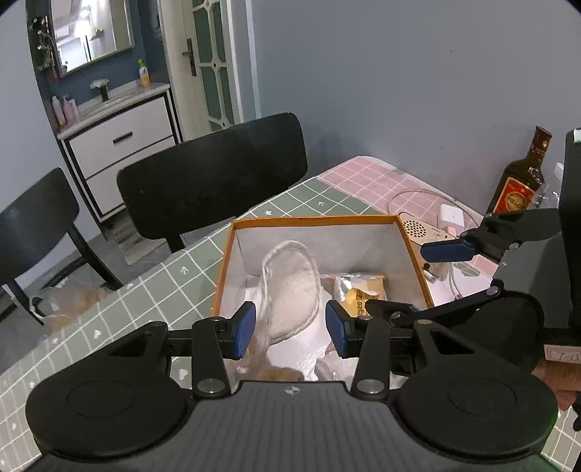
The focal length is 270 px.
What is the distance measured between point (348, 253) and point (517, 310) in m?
0.283

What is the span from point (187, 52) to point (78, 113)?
92.1 centimetres

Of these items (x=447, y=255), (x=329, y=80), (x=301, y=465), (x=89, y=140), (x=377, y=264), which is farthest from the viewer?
(x=89, y=140)

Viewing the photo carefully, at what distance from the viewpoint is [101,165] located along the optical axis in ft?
4.393

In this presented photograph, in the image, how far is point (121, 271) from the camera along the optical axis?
1364 mm

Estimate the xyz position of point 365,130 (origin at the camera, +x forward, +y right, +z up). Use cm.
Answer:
(64.0, 19.2, 28.7)

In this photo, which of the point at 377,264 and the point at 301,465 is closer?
the point at 301,465

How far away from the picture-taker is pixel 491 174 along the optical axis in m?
0.431

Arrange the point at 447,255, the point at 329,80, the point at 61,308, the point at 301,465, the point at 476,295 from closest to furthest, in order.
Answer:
1. the point at 301,465
2. the point at 476,295
3. the point at 447,255
4. the point at 61,308
5. the point at 329,80

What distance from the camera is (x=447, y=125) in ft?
1.504

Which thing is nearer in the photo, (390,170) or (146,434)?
(146,434)

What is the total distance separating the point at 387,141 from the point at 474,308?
1.927ft

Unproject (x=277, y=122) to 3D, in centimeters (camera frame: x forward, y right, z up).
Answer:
(55.9, -2.9, 26.5)

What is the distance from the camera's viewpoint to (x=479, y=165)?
17.57 inches

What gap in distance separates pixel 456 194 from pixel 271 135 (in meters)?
0.440

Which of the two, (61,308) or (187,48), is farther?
(187,48)

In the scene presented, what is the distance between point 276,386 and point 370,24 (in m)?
0.669

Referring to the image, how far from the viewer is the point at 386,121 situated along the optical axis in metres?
0.575

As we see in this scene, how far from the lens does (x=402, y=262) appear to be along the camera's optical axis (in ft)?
1.009

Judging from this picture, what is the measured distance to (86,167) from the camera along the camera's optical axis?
1270mm

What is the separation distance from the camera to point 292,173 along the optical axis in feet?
2.031

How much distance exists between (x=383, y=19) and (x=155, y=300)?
702 mm

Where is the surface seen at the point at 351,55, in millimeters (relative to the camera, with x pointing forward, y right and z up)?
(531, 146, 453)
